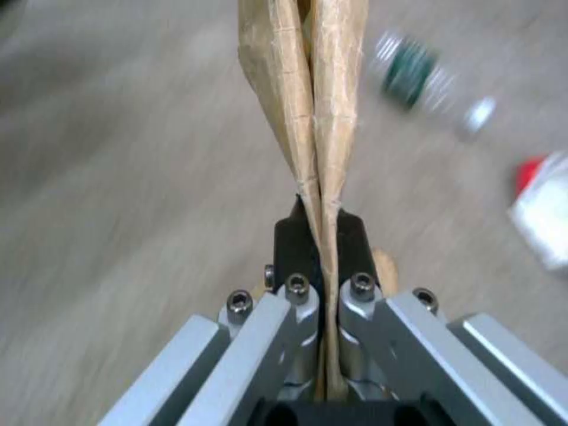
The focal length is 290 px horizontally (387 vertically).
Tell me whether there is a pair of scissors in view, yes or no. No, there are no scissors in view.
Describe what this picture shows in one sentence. A metal gripper with black fingertips pinches a crumpled piece of brown paper, while a clear bottle with a green label and a red and white item lie blurred in the background.
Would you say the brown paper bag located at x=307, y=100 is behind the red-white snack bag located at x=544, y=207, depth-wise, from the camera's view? No.
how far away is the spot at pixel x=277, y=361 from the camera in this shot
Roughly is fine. Around 0.08 m.
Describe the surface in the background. It is a blurry, plain beige-grey surface that looks like carpet.
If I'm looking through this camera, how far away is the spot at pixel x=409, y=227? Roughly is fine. Around 0.36 m.
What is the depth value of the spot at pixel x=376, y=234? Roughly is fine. Around 0.35 m.
